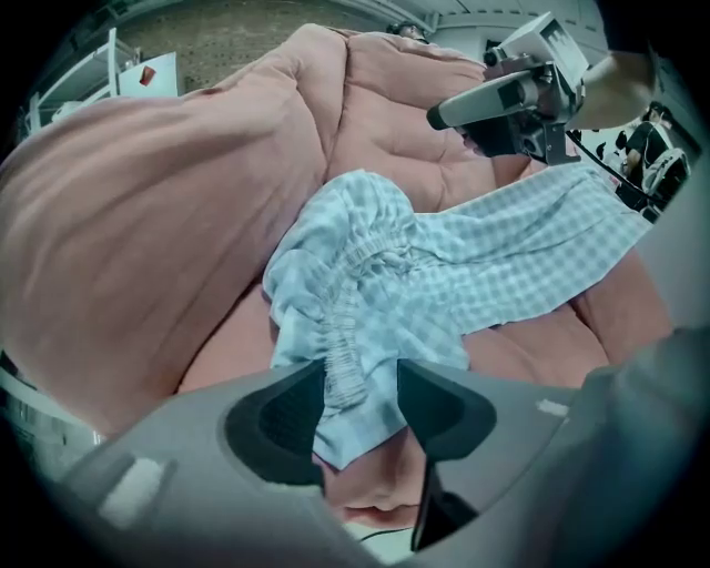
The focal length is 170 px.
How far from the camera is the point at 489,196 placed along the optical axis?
219mm

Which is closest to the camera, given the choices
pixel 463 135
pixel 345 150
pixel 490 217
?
pixel 463 135

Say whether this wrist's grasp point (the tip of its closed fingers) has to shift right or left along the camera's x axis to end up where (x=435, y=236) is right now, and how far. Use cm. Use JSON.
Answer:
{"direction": "right", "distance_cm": 12.0}

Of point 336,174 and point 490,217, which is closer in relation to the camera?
point 490,217

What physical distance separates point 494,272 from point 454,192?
0.171m

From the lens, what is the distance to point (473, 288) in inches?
8.24

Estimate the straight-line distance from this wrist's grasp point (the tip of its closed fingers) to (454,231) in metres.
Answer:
0.243

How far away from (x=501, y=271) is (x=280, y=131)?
0.332m

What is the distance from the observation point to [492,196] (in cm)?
22.2

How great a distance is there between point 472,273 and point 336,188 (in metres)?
0.229

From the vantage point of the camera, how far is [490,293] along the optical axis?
0.643 ft

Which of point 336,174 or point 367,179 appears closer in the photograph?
point 367,179

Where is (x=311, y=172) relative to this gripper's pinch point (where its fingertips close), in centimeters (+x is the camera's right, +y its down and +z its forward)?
(-7.3, -20.0, 9.7)

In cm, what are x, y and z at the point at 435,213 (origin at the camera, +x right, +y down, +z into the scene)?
(14.1, -11.7, 27.8)

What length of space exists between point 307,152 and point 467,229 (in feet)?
0.868

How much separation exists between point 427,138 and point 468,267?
11.16 inches

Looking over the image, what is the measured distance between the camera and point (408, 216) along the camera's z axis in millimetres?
238

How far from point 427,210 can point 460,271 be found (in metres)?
0.136

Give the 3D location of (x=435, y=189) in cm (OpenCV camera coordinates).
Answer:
(14.8, -16.9, 28.2)

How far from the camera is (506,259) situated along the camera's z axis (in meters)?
0.203

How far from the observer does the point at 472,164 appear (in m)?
0.261

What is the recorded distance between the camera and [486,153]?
13.7 centimetres

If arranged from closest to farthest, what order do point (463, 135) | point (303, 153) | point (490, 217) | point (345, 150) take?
1. point (463, 135)
2. point (303, 153)
3. point (490, 217)
4. point (345, 150)

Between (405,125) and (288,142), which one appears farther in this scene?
(405,125)

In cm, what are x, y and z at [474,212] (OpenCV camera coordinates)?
(19.9, -11.2, 24.3)

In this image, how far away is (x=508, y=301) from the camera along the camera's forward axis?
0.596 feet
